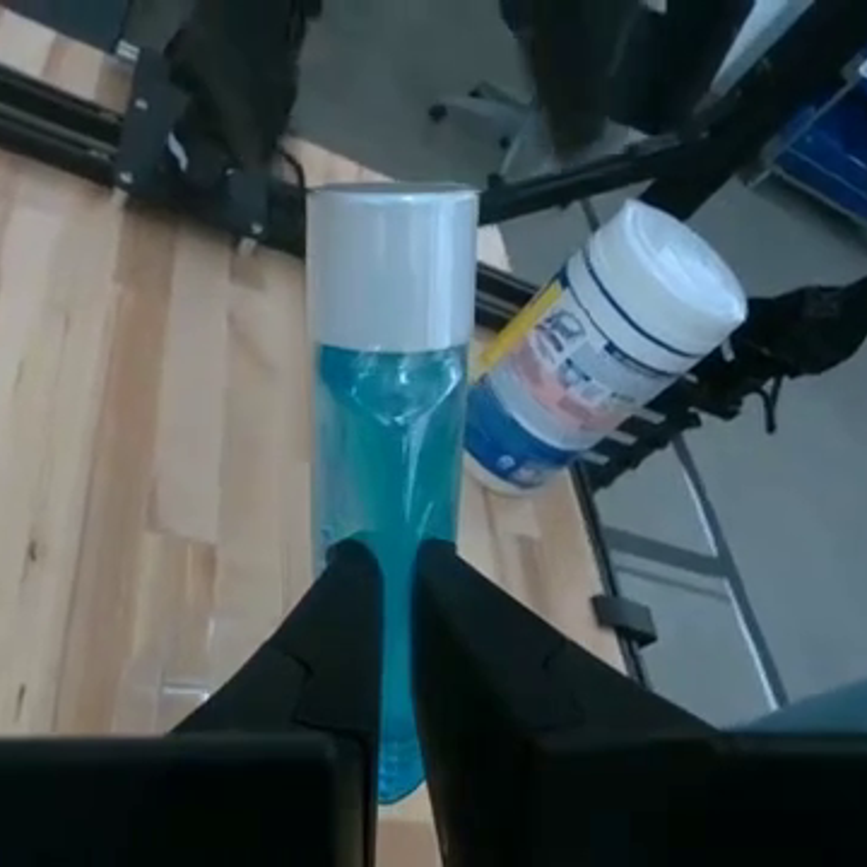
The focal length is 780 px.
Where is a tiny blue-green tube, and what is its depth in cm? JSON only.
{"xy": [393, 229], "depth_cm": 9.9}
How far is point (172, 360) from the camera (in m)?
0.535
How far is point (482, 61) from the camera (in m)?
3.773
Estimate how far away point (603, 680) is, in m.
0.067
